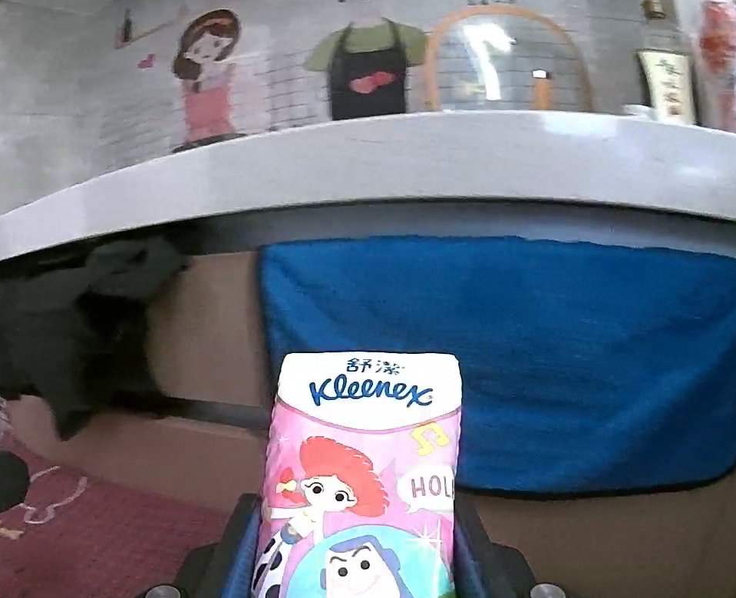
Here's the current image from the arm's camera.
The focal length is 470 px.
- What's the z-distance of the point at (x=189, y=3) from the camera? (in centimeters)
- I'd estimate 93.9 cm.
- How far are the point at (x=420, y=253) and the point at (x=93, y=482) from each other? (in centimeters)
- That's roughly 46.2 cm.
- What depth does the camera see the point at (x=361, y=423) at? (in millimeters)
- I'd estimate 111 mm.
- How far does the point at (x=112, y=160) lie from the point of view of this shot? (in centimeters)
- Somewhere near 108.9 cm.
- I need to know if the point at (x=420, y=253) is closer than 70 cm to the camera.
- yes
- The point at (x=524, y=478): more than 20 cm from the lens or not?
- yes
